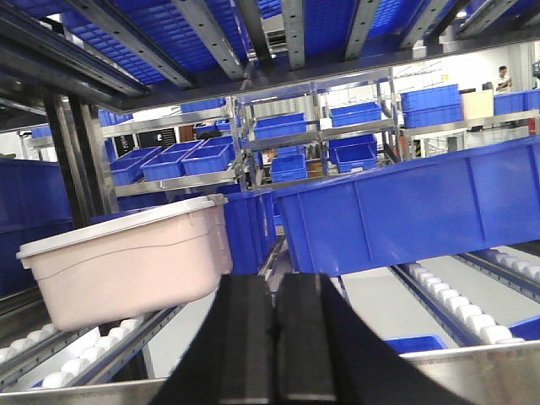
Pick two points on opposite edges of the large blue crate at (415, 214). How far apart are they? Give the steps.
Physical span ~ 16.6 cm
Endpoints: (405, 161), (425, 258)
Apparent span = sqrt((425 - 405)**2 + (258 - 161)**2) = 99 px
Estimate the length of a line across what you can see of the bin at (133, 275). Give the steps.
Physical span ~ 14.6 cm
Endpoints: (118, 218), (144, 313)
Apparent span = sqrt((144 - 118)**2 + (313 - 218)**2) = 98 px
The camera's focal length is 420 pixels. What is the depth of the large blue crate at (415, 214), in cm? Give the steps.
Distance from the camera = focal length * physical span / apparent span = 420 * 16.6 / 99 = 70.4 cm
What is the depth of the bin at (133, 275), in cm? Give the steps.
Distance from the camera = focal length * physical span / apparent span = 420 * 14.6 / 98 = 62.6 cm
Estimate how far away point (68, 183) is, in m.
1.20
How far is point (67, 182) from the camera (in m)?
1.20
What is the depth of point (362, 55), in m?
1.10
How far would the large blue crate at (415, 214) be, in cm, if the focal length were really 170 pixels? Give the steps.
Distance from the camera = focal length * physical span / apparent span = 170 * 16.6 / 99 = 28.5 cm
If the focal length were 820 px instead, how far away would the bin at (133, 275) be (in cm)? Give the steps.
Distance from the camera = focal length * physical span / apparent span = 820 * 14.6 / 98 = 122.2 cm
